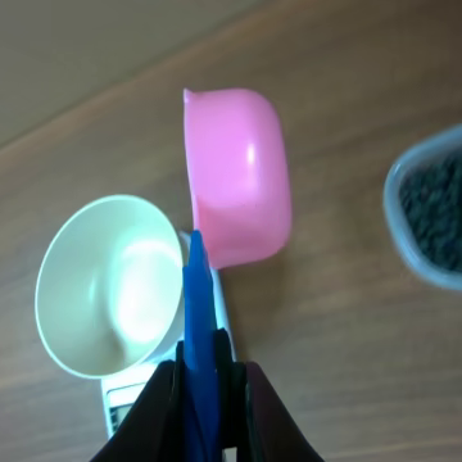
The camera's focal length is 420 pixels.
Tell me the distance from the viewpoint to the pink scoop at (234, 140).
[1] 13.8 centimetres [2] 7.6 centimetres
[1] 13.8 centimetres
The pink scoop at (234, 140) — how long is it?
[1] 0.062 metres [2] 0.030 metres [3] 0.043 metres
[1] 0.062 metres
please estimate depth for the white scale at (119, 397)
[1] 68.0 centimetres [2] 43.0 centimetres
[2] 43.0 centimetres
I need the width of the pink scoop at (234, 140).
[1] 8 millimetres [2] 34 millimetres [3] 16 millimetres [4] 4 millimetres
[2] 34 millimetres
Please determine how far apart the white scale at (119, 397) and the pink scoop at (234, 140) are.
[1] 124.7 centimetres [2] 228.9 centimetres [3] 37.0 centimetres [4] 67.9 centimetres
[3] 37.0 centimetres
